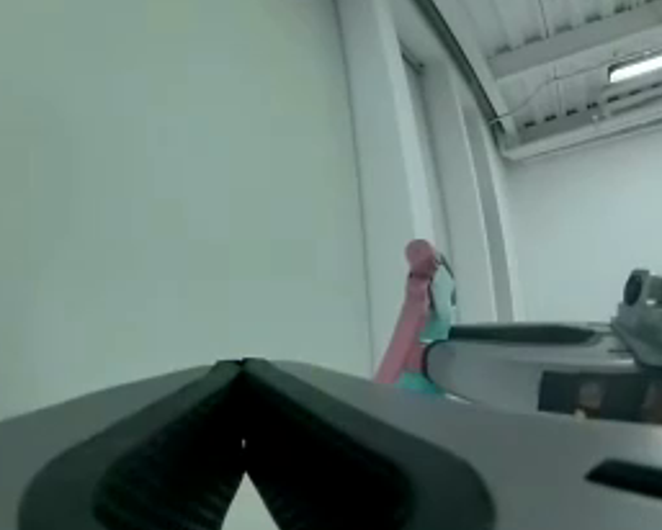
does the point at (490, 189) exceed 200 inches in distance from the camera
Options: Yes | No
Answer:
No
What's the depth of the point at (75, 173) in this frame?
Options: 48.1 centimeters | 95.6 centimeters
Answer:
48.1 centimeters
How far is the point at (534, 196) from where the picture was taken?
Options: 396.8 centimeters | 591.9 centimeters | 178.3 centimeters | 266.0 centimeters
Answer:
396.8 centimeters
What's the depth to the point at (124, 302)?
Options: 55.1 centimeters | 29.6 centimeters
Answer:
55.1 centimeters
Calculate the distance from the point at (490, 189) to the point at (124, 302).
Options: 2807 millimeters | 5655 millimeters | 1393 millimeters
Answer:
2807 millimeters
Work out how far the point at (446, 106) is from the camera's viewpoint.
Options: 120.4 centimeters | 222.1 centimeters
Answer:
222.1 centimeters
